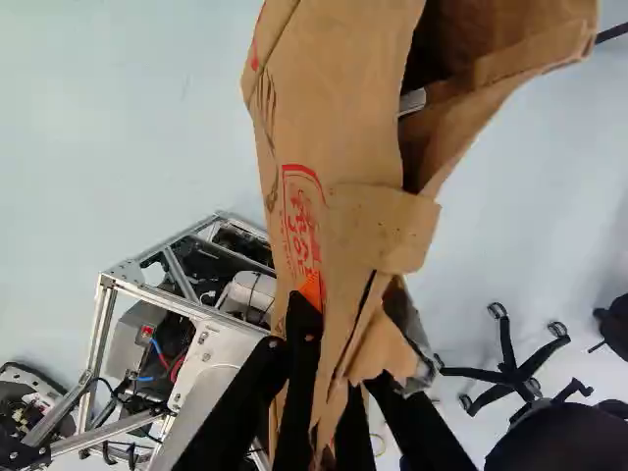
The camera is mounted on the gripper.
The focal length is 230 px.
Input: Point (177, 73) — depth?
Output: 75.0 centimetres
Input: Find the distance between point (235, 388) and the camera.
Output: 10.2 centimetres
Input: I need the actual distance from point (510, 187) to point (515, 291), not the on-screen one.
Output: 51.2 centimetres
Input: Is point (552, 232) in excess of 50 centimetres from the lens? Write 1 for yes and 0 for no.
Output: 1
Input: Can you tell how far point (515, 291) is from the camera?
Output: 109.5 centimetres
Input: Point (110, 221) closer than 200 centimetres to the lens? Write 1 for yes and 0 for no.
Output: 1
